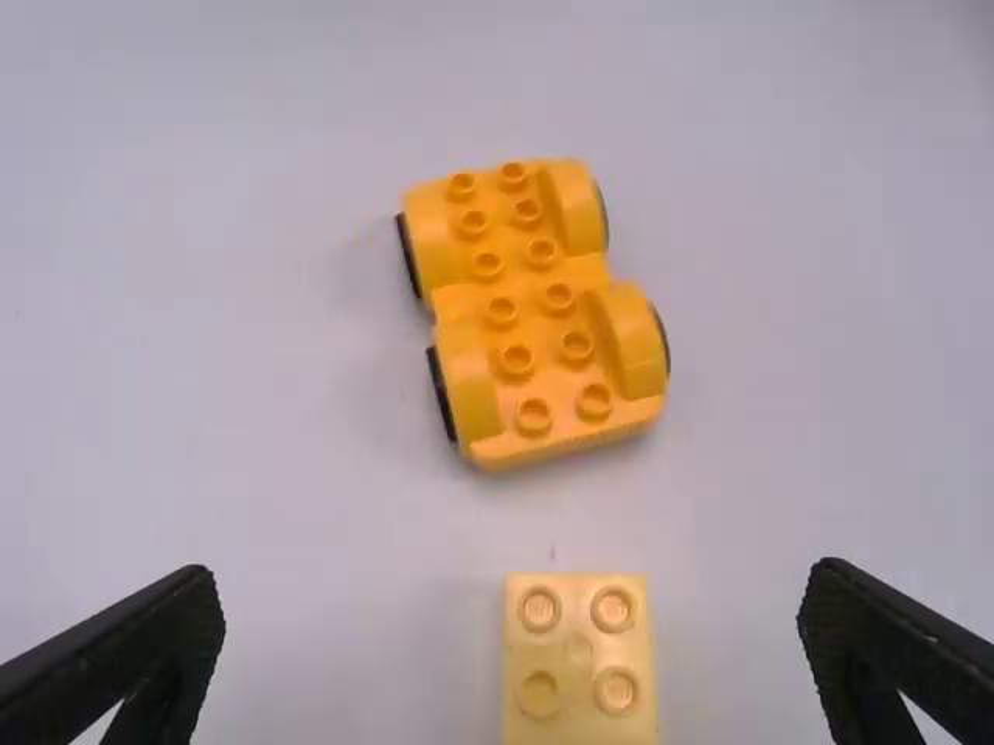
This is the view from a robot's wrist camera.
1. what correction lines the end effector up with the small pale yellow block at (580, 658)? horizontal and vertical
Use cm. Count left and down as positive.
-1.4, 3.6
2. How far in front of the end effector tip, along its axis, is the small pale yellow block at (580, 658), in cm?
1.8
